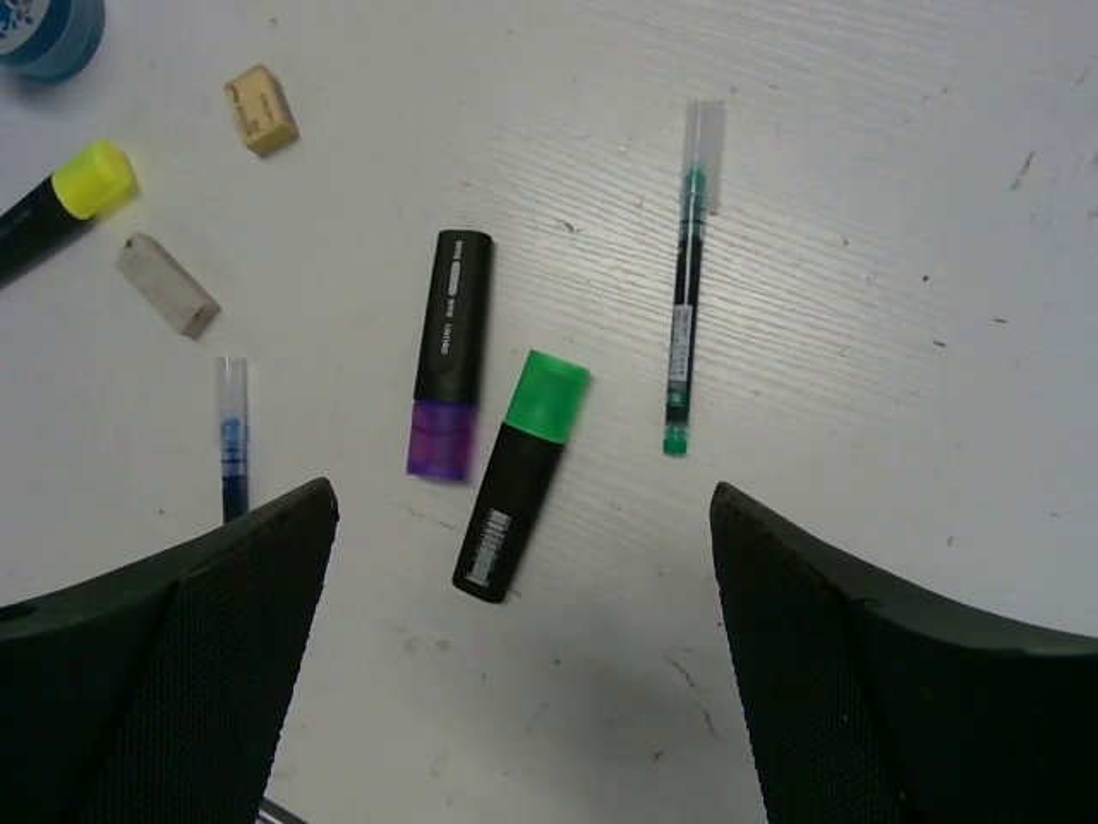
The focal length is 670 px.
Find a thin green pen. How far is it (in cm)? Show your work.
Pixel: (688, 275)
Endpoints: (679, 454), (706, 102)
Apparent span = √((706 − 679)² + (454 − 102)²) = 353 px
Real span ≈ 14.3 cm
Distance from the camera = focal length × real span / apparent span = 670 × 14.3 / 353 = 27.1 cm
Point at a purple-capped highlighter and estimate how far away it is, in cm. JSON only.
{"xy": [450, 352], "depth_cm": 27.9}
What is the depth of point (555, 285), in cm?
28.4
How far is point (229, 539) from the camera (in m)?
0.107
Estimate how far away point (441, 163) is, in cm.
29.6
